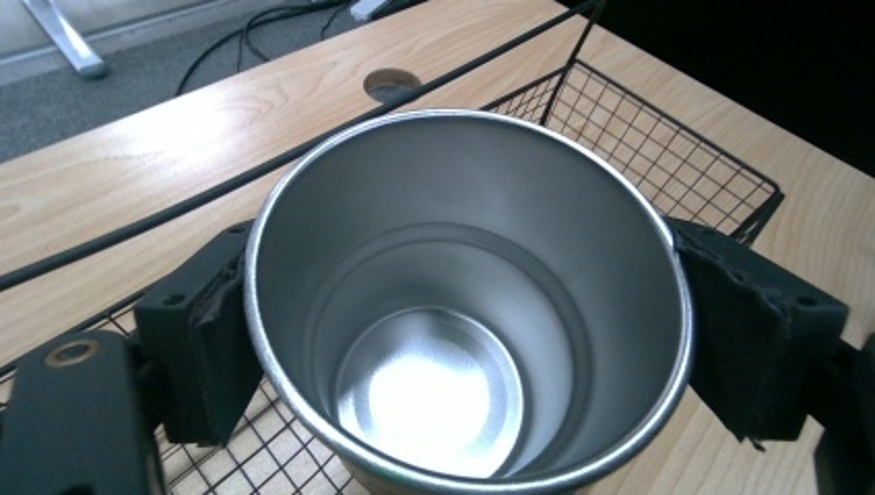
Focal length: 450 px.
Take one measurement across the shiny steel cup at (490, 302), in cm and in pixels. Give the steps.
True size: about 7.3 cm
Endpoints: (246, 302), (688, 302)
Size in pixels = 688 - 246 = 442 px
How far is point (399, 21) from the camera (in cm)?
42.6
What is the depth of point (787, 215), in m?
0.340
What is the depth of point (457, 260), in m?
0.119
